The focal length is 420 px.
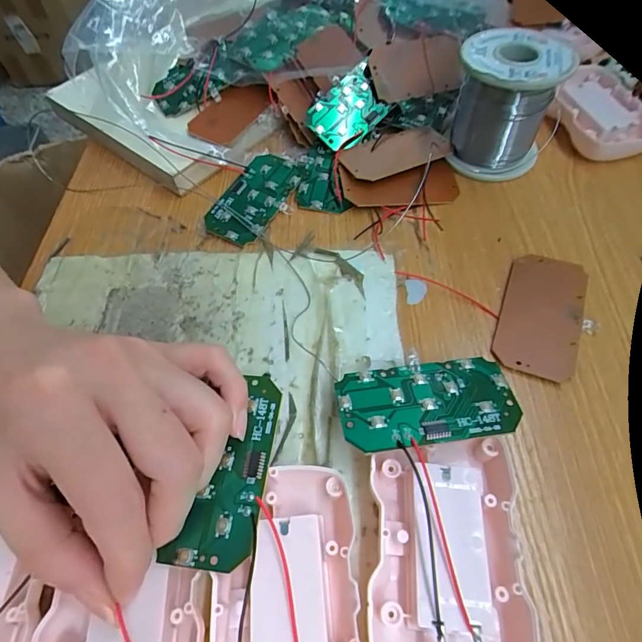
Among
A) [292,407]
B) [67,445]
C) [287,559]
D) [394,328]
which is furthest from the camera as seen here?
[394,328]

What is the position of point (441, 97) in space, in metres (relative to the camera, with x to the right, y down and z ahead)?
(0.086, -0.160, 0.303)

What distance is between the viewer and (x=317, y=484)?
0.173 m

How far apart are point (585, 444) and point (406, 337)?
90 millimetres

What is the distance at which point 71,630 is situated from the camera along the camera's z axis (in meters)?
0.151

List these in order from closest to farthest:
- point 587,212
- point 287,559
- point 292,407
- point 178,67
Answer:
point 287,559 < point 292,407 < point 587,212 < point 178,67

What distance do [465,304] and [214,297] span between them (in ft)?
0.444

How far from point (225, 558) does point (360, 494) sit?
0.058 m

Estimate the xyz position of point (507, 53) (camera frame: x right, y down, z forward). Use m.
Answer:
(0.108, -0.155, 0.245)

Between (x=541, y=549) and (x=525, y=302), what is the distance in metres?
0.116

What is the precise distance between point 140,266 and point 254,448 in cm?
14.0

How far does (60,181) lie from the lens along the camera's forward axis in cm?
78.3

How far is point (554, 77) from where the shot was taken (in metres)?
0.229

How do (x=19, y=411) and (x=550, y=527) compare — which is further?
(x=550, y=527)

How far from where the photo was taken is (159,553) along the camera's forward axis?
0.494 feet

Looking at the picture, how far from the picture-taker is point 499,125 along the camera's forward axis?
0.842 ft

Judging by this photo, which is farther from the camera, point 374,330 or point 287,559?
point 374,330

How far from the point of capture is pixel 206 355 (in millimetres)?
172

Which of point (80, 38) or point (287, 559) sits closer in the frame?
point (287, 559)

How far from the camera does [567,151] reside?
288 millimetres

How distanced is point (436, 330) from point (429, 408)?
2.19 inches

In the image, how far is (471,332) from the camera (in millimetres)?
217

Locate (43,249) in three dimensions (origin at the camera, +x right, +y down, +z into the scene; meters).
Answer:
(-0.170, -0.044, 0.260)
